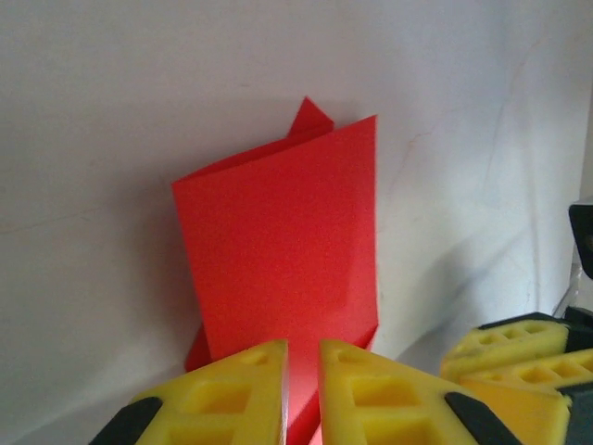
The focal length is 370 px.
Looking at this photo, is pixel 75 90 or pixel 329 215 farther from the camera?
pixel 329 215

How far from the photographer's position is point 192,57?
0.318 feet

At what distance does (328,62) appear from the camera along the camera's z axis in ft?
0.43

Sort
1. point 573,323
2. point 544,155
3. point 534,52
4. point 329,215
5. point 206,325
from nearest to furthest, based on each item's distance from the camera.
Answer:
point 206,325 → point 329,215 → point 573,323 → point 534,52 → point 544,155

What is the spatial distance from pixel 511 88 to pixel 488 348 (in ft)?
0.61

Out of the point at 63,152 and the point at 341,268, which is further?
the point at 341,268

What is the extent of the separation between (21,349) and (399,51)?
0.552 feet

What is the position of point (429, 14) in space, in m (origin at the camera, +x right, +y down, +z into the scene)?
(0.063, -0.098, 0.171)

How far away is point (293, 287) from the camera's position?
0.395 ft

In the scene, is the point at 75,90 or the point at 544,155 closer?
the point at 75,90

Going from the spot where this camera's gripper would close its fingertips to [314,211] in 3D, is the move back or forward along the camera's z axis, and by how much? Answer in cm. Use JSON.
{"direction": "forward", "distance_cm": 3.0}

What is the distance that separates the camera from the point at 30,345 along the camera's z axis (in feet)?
0.27

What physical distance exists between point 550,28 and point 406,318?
276 millimetres

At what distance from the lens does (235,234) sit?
99mm

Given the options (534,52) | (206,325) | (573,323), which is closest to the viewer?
(206,325)

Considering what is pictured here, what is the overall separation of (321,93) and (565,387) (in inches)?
5.58

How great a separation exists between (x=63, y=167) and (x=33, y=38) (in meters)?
0.03

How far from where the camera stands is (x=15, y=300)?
7.8cm

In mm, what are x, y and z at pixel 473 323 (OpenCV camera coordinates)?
(134, 77, 275)

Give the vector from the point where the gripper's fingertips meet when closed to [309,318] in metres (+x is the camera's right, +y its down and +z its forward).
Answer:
(0.003, 0.000, 0.037)

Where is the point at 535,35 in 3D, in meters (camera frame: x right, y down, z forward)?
(0.180, -0.141, 0.273)

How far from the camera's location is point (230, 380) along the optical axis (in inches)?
2.80

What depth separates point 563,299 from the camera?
50.1cm

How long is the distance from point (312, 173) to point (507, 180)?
22.1 centimetres

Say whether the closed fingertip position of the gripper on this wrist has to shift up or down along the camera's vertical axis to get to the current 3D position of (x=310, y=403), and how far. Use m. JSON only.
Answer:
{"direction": "down", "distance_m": 0.036}

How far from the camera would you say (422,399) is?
63 millimetres

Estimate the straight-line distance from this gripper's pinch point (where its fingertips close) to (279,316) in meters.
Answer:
0.03
